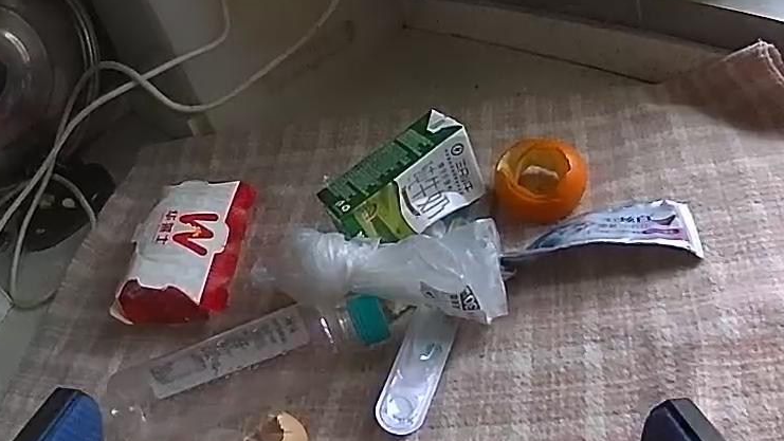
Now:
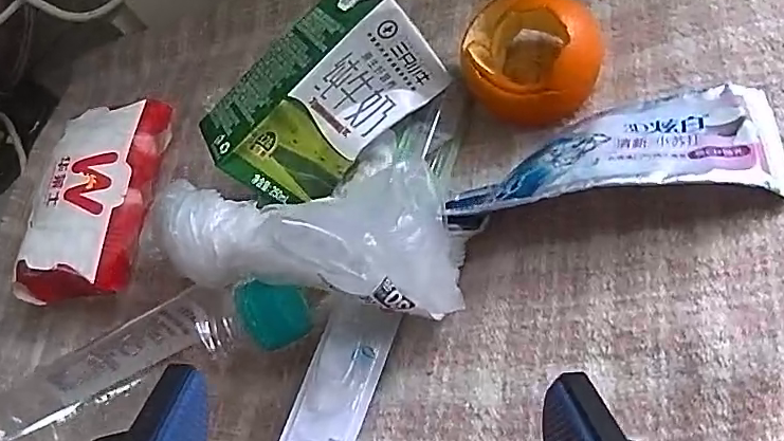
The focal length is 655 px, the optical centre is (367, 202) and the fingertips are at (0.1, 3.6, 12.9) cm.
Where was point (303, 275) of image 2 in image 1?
[405, 288]
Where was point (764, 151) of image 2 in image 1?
[687, 233]
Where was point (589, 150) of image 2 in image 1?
[583, 228]
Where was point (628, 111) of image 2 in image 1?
[603, 212]
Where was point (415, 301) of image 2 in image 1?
[481, 304]
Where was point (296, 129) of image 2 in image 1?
[388, 206]
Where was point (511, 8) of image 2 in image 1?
[531, 148]
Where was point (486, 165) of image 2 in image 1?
[509, 242]
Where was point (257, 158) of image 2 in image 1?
[363, 220]
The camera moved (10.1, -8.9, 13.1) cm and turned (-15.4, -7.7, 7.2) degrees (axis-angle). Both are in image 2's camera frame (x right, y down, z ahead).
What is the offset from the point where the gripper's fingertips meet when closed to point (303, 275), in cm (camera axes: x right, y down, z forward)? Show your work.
Same point in image 1: (405, 288)
Lens distortion: small
Without the rotation = (405, 288) rotated by (15.4, 7.7, -7.2) degrees = (495, 100)
Disparity in x = 495 − 303 = 192 px
Pixels from centre = 495 − 367 = 128 px
Depth = (focal length × move right − pixels from centre × move ahead) / disparity = (655 × 10.1 − 128 × 13.1) / 192 = (6615.5 − 1676.8) / 192 = 4938.7 / 192 = 25.7 cm
Right of the camera = (x − centre x) × depth / focal length = (303 − 367) × 25.7 / 655 = -2.5 cm
Down from the camera = (y − centre y) × depth / focal length = (275 − 202) × 25.7 / 655 = 2.9 cm
Offset = (right, down, depth) − fingertips = (-2.5, 2.9, 25.7) − (0.1, 3.6, 12.9) = (-2.6, -0.7, 12.8) cm
Is that point where the fingertips would close? no
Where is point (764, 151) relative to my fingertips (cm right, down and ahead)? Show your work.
Same point in image 1: (687, 233)
Lens distortion: large, but it mostly cancels out here
Without the rotation = (687, 233) rotated by (15.4, 7.7, -7.2) degrees = (808, -2)
Disparity in y = -2 − 151 = -153 px
Pixels from centre = -2 − 202 = -204 px
Depth = (focal length × move down − pixels from centre × move ahead) / disparity = (655 × (-8.9) − (-204) × 13.1) / (-153) = (-5829.5 − (-2672.4)) / (-153) = -3157.1 / (-153) = 20.6 cm
Right of the camera ≈ 14.4 cm
Down from the camera ≈ -1.9 cm
Offset = (right, down, depth) − fingertips = (14.4, -1.9, 20.6) − (0.1, 3.6, 12.9) = (14.3, -5.5, 7.7) cm
Is that point where the fingertips would close? no
